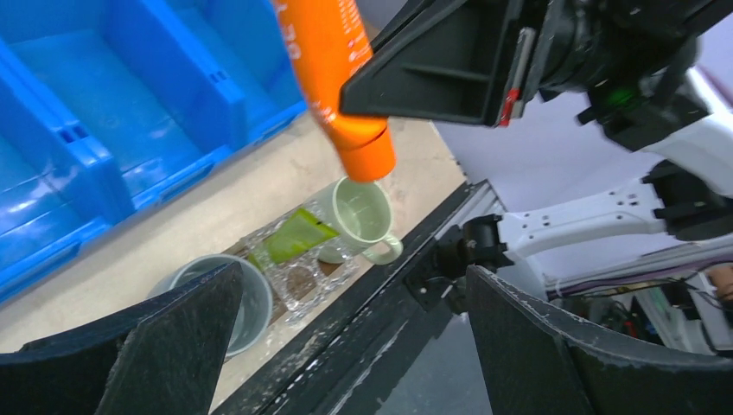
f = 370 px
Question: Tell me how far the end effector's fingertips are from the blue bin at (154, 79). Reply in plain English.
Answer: Straight-line range from the fingertips to the blue bin at (154, 79): 42.9 centimeters.

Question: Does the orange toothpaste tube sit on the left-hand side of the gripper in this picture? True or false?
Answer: true

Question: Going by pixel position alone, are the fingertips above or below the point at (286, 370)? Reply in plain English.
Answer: The fingertips appear above the point at (286, 370) in the picture.

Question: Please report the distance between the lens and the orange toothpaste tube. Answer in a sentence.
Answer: Relative to the camera, the orange toothpaste tube sits at a depth of 14.9 centimeters.

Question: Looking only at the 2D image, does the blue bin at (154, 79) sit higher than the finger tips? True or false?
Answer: True.

